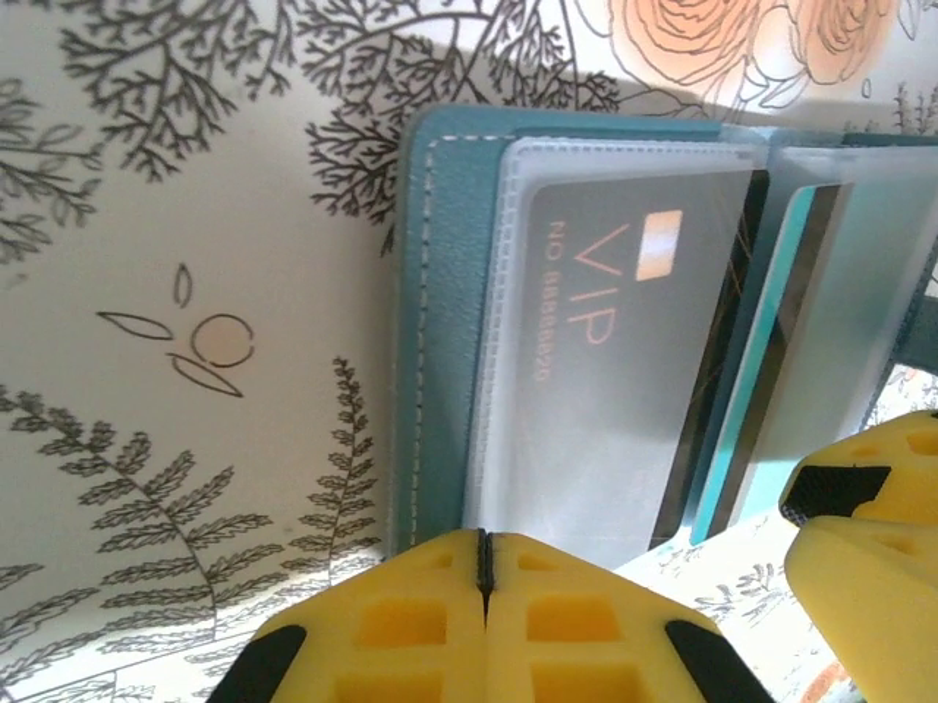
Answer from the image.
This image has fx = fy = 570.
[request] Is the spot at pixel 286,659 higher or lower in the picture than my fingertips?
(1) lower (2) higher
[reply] (1)
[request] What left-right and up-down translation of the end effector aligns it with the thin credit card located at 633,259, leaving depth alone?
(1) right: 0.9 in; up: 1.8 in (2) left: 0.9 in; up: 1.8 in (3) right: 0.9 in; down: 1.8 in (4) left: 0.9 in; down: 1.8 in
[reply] (1)
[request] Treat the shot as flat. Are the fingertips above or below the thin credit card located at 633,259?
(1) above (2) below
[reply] (2)
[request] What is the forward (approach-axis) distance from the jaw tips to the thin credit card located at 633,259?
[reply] 0.8 in
